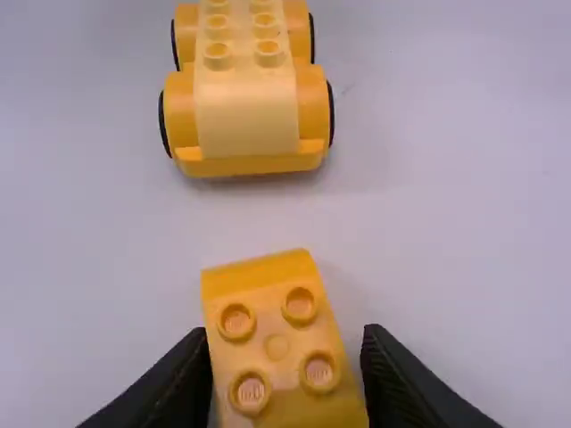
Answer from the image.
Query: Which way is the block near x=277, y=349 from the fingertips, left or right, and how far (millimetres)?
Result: left 3
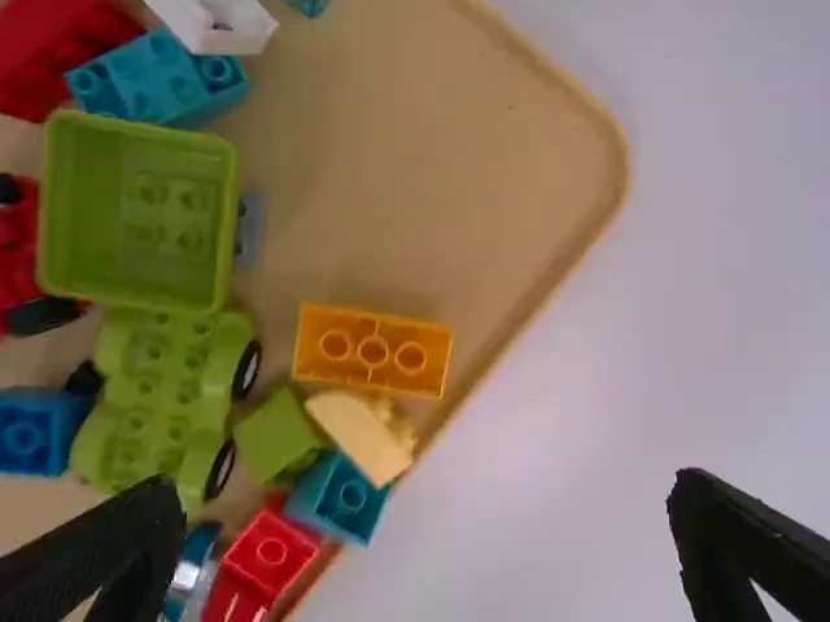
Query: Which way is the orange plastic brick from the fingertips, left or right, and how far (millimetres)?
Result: left 23
